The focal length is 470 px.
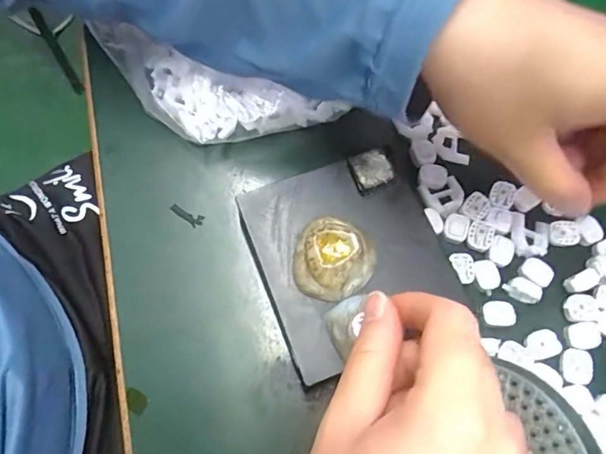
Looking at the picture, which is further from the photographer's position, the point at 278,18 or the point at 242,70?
the point at 242,70

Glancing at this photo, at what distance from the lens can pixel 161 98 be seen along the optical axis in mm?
292

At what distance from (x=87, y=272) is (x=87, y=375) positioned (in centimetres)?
9.2

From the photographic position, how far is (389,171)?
0.249 m

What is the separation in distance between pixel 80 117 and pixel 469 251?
1275 mm

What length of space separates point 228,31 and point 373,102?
80 millimetres

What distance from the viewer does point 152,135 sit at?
0.966 ft

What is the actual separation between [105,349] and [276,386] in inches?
9.39

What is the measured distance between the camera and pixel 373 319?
0.207 meters

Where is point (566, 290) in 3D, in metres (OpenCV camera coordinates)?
(0.141, 0.034, 0.254)

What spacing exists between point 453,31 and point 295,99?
113 mm

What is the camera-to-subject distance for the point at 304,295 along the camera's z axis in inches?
9.21

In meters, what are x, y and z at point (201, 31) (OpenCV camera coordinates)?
(-0.051, -0.098, 0.239)

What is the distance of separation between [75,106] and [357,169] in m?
1.255

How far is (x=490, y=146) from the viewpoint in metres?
0.210

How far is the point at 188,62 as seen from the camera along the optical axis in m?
0.279

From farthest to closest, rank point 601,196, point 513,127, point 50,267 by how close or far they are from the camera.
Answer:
point 50,267 → point 601,196 → point 513,127

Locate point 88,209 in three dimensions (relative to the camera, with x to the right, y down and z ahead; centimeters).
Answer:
(-20.7, -1.7, 45.7)

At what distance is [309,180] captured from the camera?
0.842 feet

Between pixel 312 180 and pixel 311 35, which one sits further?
pixel 312 180

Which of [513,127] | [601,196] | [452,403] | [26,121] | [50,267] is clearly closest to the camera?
[452,403]

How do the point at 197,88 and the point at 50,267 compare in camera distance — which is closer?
the point at 197,88

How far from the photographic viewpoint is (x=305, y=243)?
0.235 metres
